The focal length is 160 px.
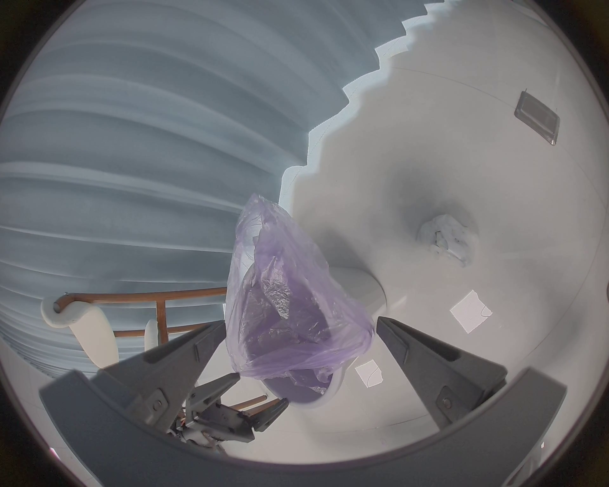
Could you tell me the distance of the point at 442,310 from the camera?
24.9 cm

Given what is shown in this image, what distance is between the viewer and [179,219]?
0.449m

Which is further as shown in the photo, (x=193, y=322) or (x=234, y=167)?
(x=193, y=322)

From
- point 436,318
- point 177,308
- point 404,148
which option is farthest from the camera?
point 177,308

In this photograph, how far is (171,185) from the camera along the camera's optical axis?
0.322 meters

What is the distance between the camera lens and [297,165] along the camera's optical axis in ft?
1.790

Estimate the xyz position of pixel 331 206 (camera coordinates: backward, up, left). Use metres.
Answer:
(-0.462, 0.109, -0.080)

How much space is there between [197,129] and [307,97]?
309 mm

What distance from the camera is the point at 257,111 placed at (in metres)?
0.343

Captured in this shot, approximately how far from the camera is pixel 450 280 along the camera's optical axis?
0.247 meters

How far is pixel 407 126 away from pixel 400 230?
0.265m

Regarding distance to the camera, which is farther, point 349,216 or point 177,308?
point 177,308

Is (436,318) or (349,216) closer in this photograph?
(436,318)

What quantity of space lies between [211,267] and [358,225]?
0.607 m

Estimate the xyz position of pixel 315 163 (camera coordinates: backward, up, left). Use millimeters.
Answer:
(-513, 270, -40)

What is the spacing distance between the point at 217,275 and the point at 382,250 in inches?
25.57

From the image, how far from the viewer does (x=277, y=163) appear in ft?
1.676

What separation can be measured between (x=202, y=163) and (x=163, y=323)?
494 mm

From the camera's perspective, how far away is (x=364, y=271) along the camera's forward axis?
0.375 meters

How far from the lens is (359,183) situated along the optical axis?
0.402m

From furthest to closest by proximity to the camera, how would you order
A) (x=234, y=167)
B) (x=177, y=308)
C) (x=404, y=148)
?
(x=177, y=308)
(x=234, y=167)
(x=404, y=148)

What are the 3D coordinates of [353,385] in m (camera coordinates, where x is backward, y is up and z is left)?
(-0.348, -0.384, -0.136)

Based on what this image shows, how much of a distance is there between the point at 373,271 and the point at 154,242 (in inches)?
24.70
